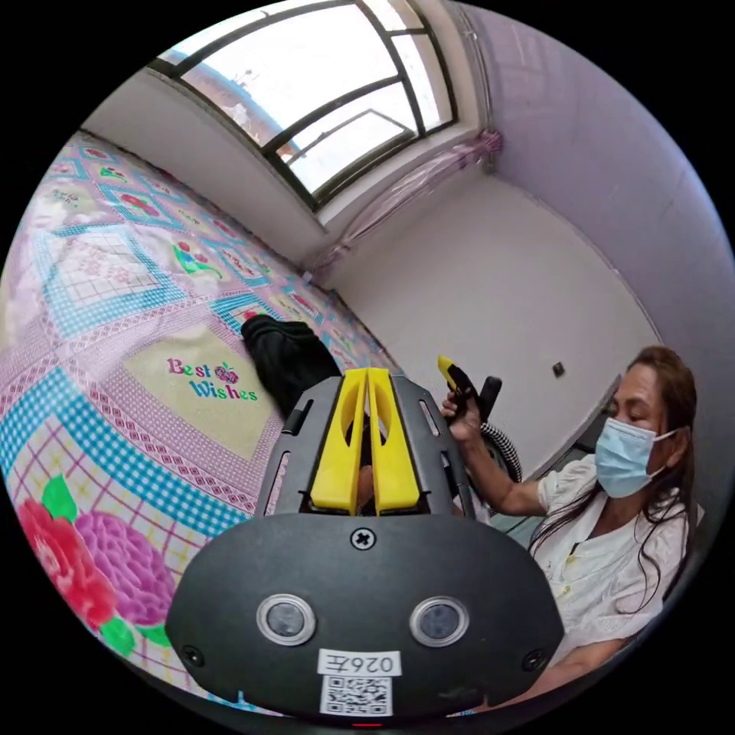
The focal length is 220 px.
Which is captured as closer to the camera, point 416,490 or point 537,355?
point 416,490

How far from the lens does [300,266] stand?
4.833 ft

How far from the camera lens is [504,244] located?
1.324 meters

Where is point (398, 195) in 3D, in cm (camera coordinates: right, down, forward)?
(20.7, -129.3, 122.3)

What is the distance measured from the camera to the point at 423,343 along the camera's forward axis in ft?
5.240

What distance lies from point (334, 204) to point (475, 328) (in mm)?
1394

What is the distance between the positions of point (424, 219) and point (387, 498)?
6.894 feet

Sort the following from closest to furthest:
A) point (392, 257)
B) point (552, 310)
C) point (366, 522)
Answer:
1. point (366, 522)
2. point (552, 310)
3. point (392, 257)

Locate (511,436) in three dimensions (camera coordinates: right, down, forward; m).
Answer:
(1.016, 0.431, 1.308)

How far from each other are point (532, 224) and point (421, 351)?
1.505 meters

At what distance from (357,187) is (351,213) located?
21.2 centimetres

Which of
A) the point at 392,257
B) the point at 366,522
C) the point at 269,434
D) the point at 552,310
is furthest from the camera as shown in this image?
the point at 392,257

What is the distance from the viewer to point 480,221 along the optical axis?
1.389 metres

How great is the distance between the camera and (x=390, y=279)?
5.540 ft

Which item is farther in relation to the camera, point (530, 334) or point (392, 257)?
point (392, 257)

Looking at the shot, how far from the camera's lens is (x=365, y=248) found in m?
1.611

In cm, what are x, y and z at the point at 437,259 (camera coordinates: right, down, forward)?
(54.4, -93.4, 153.6)

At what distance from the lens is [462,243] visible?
4.767 feet

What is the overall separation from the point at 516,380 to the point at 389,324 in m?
1.056

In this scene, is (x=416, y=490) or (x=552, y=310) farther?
(x=552, y=310)

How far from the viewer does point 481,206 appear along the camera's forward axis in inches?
54.17

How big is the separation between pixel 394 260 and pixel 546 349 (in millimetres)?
1380

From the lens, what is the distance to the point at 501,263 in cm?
134.4
